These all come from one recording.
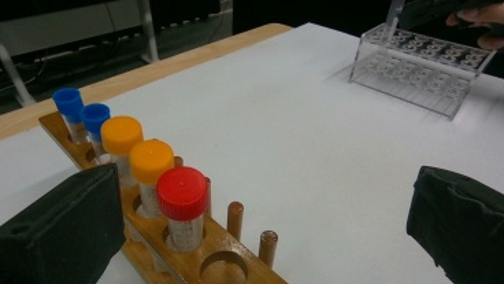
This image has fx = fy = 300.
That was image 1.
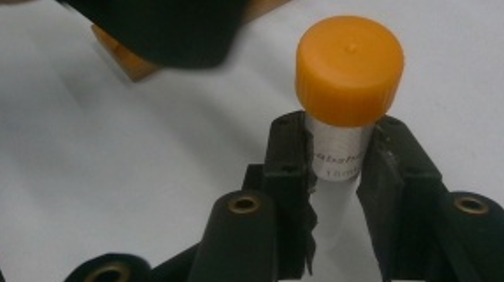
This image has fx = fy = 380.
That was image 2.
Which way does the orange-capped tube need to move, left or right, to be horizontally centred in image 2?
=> Left.
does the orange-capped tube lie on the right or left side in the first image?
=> Left.
